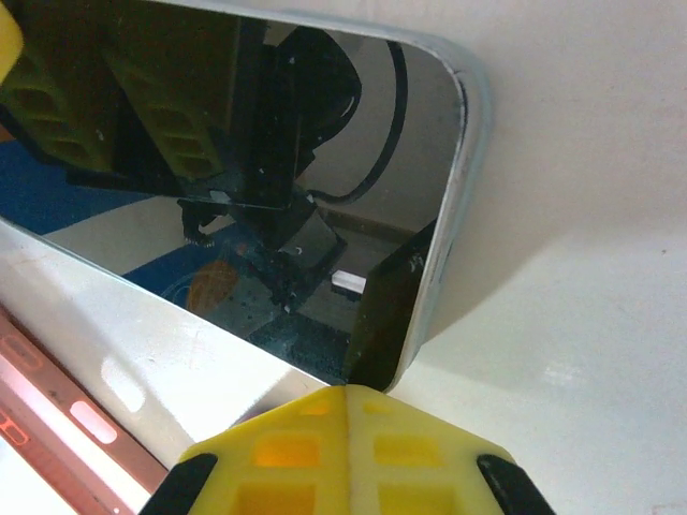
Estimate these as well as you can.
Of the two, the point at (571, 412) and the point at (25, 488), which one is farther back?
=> That's the point at (25, 488).
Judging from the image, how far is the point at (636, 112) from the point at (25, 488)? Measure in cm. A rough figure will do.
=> Looks like 33 centimetres.
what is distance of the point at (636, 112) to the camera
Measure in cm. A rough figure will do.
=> About 7 centimetres.
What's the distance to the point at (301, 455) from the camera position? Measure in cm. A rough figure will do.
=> It's 7 centimetres away.
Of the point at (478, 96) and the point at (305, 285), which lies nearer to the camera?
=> The point at (478, 96).
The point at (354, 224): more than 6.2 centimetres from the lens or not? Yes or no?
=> Yes
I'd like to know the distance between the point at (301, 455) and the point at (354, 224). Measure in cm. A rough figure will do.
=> Approximately 5 centimetres.
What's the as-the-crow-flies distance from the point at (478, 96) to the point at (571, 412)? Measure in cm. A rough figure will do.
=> Just about 7 centimetres.
